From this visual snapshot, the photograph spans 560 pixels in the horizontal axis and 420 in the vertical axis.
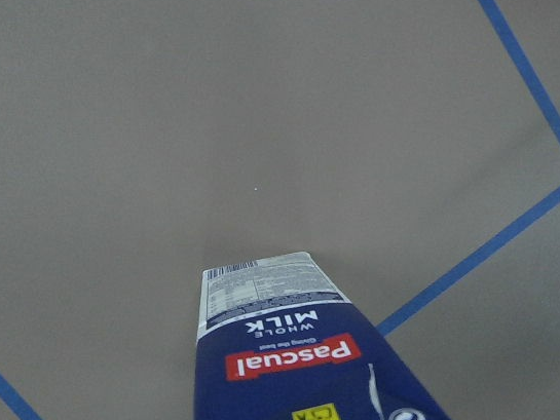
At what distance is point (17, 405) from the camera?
305mm

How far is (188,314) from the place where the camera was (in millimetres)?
314

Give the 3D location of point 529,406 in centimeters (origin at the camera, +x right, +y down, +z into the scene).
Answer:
(18.9, 14.9, 36.0)

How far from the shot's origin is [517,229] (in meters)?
0.340

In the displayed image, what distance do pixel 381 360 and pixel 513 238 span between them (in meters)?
0.227

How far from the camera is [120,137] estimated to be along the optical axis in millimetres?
293

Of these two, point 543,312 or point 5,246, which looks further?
point 543,312

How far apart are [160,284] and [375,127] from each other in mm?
174

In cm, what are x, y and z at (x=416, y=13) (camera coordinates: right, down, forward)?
(9.0, -12.9, 31.0)

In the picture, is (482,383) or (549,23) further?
(482,383)

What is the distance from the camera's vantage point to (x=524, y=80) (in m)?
0.327

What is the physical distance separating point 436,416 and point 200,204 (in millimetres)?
210

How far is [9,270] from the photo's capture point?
0.964 ft

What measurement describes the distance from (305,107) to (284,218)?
0.242ft

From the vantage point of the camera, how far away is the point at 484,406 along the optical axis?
0.355 m

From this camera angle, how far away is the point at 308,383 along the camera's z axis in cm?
15.5

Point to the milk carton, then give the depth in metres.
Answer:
[297,364], 0.168 metres

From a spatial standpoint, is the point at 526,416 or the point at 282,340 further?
the point at 526,416
